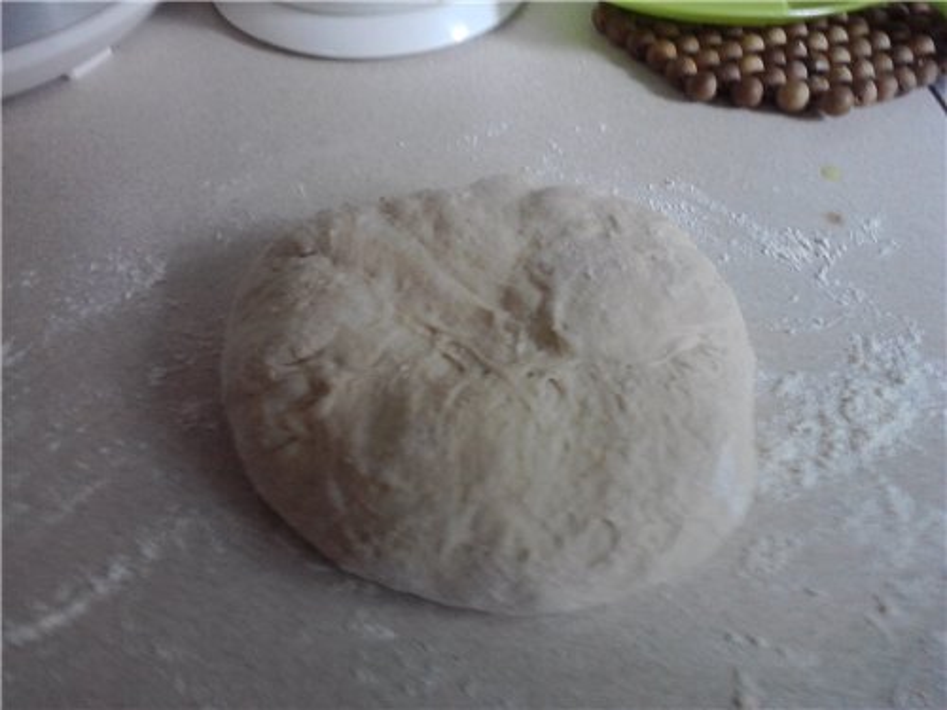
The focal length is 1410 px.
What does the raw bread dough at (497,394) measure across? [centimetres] 23
